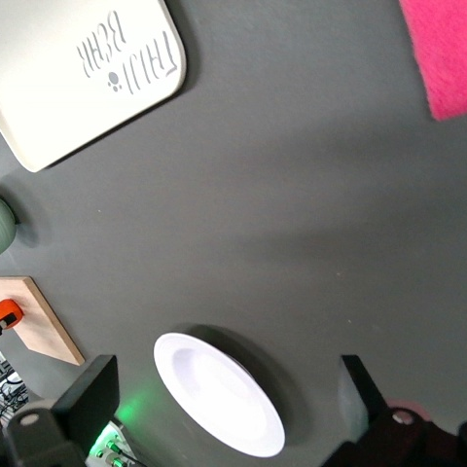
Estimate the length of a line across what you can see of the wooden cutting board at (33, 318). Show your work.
Physical size ~ 25.3 cm
Endpoints: (3, 277), (63, 360)
Apparent size = sqrt((63 - 3)**2 + (360 - 277)**2) = 102 px
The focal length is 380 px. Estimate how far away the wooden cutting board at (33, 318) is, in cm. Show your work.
Depth = focal length * physical size / apparent size = 380 * 25.3 / 102 = 94.3 cm
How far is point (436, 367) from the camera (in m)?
0.323
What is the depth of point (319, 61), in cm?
25.3
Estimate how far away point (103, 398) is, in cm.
13.8
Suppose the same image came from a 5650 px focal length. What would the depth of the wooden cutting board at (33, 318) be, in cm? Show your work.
Depth = focal length * physical size / apparent size = 5650 * 25.3 / 102 = 1401.4 cm
